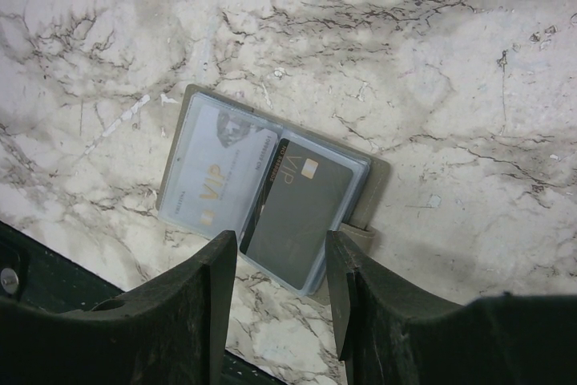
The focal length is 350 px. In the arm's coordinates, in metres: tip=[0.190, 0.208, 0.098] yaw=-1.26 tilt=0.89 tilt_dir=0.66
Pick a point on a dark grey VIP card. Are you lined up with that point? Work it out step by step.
Dark grey VIP card: pixel (308, 180)
Going straight down, the gripper lands at: (330, 217)
Offset right in the image ≈ -0.015 m
Offset up in the image ≈ 0.023 m
Image right, in the arm's axes = (cos(yaw), sin(yaw)) = (cos(-1.26), sin(-1.26)) = (0.306, -0.952)
Image up, in the arm's axes = (-sin(yaw), cos(yaw)) = (0.952, 0.306)
Move = offset right × image right + offset up × image up = -0.015 × (0.306, -0.952) + 0.023 × (0.952, 0.306) = (0.017, 0.021) m
New position = tip + move = (0.190, 0.208) + (0.017, 0.021) = (0.207, 0.229) m
Distance to move = √(0.017² + 0.021²) = 0.027 m
Lined up (within 0.02 m)? 0.027 ≥ 0.02, so no
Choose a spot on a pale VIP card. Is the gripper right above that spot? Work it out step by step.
Pale VIP card: pixel (208, 200)
Going straight down, the gripper lands at: (330, 217)
Offset right in the image ≈ -0.089 m
Offset up in the image ≈ 0.009 m
Image right, in the arm's axes = (cos(yaw), sin(yaw)) = (cos(-1.26), sin(-1.26)) = (0.306, -0.952)
Image up, in the arm's axes = (-sin(yaw), cos(yaw)) = (0.952, 0.306)
Move = offset right × image right + offset up × image up = -0.089 × (0.306, -0.952) + 0.009 × (0.952, 0.306) = (-0.019, 0.087) m
New position = tip + move = (0.190, 0.208) + (-0.019, 0.087) = (0.171, 0.295) m
Distance to move = √((-0.019)² + 0.087²) = 0.089 m
Lined up (within 0.02 m)? 0.089 ≥ 0.02, so no
